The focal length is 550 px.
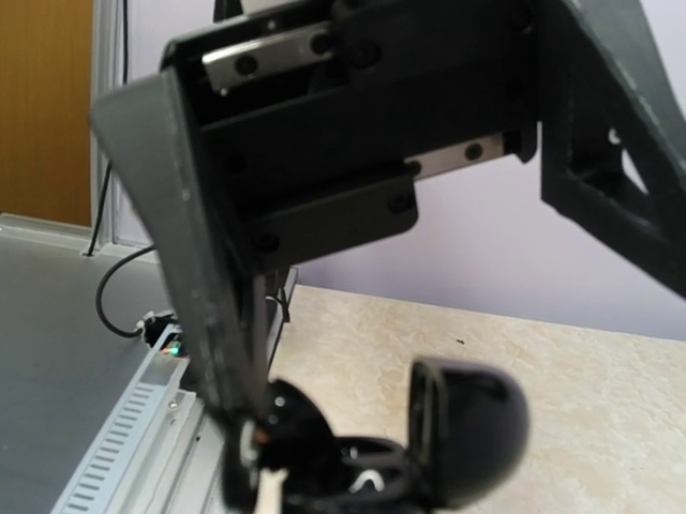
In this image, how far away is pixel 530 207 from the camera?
0.75 meters

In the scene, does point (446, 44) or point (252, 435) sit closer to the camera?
point (252, 435)

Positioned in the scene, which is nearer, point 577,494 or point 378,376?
point 577,494

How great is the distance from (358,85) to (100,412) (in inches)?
17.82

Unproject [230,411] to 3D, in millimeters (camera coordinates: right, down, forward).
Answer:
(-15, 22, 76)

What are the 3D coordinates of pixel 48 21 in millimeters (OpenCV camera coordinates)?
(-706, -576, 1182)

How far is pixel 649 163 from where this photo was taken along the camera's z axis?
0.10 m

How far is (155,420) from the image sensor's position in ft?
1.56

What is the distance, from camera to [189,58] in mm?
127

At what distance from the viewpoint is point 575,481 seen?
1.555 feet

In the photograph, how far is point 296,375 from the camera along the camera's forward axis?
576mm

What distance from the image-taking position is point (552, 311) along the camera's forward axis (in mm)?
808

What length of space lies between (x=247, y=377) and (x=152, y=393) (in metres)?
0.47

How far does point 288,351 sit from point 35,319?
0.30 m

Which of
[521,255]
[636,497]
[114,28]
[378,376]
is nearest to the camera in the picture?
[636,497]

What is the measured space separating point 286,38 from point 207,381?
0.09 m

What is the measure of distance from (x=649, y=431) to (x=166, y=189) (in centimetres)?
63.5

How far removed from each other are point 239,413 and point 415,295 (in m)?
0.75

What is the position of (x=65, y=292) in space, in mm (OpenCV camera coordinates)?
(-344, 45, 649)

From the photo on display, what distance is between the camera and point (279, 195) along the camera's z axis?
14.7 cm

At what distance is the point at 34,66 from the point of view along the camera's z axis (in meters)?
1.23

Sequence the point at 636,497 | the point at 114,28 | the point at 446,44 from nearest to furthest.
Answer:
the point at 446,44, the point at 636,497, the point at 114,28

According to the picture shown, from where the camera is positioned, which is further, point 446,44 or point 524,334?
point 524,334
